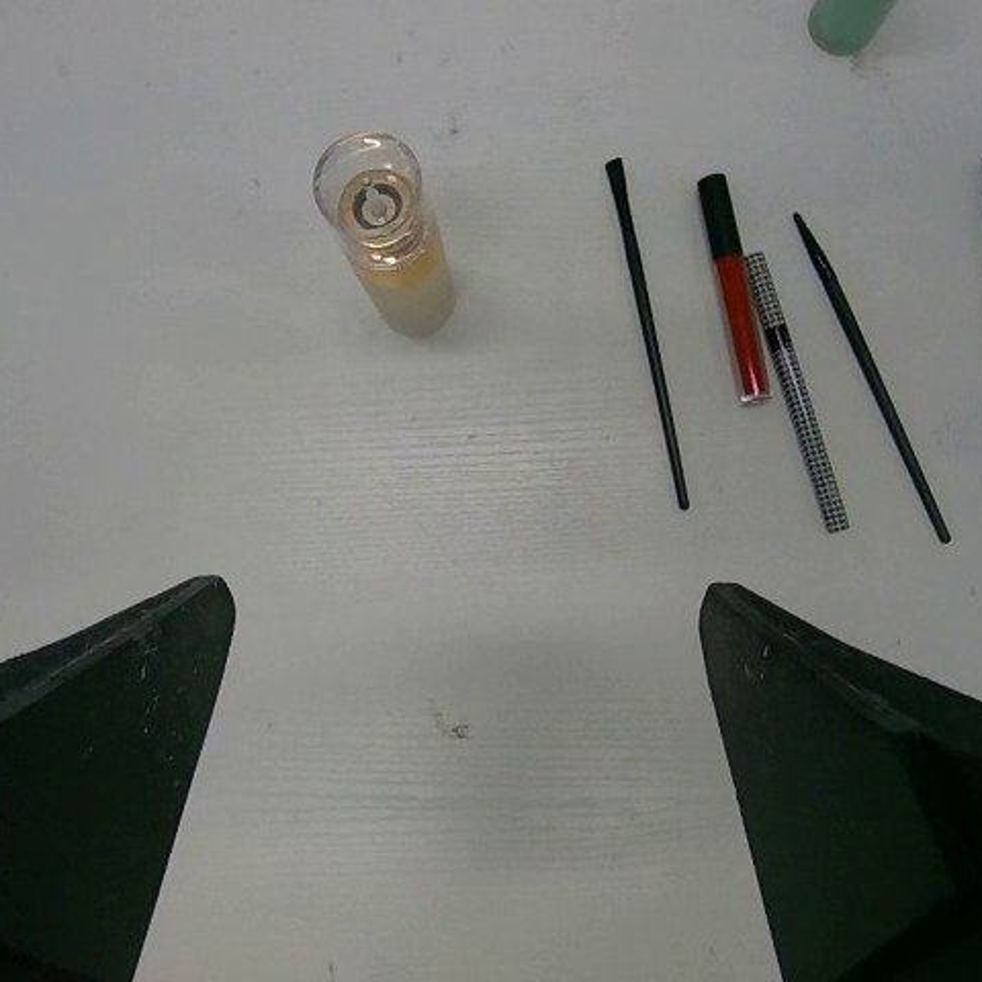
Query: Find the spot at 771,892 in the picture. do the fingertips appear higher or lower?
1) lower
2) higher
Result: 2
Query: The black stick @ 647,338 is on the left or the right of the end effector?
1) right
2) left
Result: 1
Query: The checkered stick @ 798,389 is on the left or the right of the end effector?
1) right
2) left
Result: 1
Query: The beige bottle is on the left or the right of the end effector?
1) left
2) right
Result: 1
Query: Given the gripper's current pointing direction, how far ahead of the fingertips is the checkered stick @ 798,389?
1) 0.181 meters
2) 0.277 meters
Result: 1
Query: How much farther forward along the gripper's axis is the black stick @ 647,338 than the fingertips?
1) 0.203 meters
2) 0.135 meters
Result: 1
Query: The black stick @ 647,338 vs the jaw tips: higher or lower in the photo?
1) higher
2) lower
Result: 1
